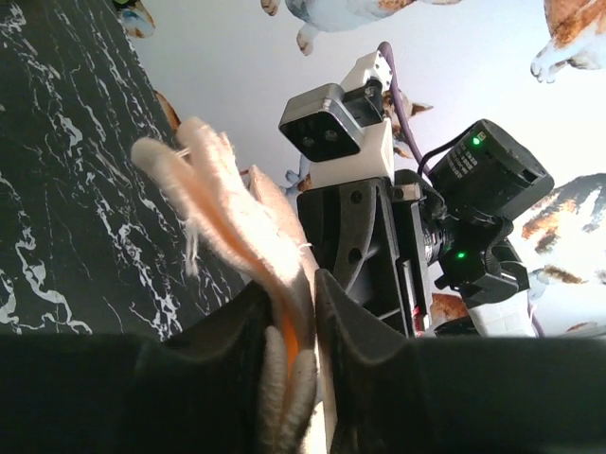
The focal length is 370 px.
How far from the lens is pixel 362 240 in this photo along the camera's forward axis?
0.200 m

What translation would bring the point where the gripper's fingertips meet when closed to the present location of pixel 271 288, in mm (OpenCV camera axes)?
(-7, -1, -37)

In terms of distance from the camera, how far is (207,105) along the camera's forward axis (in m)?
0.748

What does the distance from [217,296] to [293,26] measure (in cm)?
51.1

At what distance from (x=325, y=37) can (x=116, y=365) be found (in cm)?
74.8

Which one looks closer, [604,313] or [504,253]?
[504,253]

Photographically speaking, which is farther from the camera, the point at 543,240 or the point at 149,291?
the point at 543,240

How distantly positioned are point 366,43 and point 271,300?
67.5 cm

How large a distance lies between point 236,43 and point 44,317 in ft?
1.936

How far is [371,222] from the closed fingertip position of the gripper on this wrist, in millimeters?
70

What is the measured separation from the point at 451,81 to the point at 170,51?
540 mm

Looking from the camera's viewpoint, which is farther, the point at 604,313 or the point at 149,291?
the point at 604,313

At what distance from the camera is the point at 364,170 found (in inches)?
9.10

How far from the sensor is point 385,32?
0.654m

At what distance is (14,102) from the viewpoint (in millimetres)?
392

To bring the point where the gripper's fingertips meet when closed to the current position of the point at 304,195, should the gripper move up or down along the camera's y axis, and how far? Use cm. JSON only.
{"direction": "up", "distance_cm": 4.0}

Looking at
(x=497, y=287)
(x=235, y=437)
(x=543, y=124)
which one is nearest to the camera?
(x=235, y=437)

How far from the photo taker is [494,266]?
0.296 m

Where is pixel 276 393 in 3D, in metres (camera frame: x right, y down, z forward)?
(-0.005, 0.040, 0.091)

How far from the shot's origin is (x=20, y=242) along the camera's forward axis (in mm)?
343

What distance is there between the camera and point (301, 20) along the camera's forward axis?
68.0 centimetres

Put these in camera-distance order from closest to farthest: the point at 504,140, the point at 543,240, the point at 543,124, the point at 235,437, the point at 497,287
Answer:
the point at 235,437 < the point at 504,140 < the point at 497,287 < the point at 543,124 < the point at 543,240

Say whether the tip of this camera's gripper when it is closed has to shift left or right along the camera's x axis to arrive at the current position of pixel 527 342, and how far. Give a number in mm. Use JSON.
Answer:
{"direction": "right", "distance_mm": 22}

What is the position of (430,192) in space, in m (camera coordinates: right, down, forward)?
(0.093, -0.026, 0.255)

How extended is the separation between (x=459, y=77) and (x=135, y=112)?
55.2cm

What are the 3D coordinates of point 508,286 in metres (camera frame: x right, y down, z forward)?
(0.174, 0.046, 0.301)

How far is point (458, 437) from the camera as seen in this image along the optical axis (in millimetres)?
29
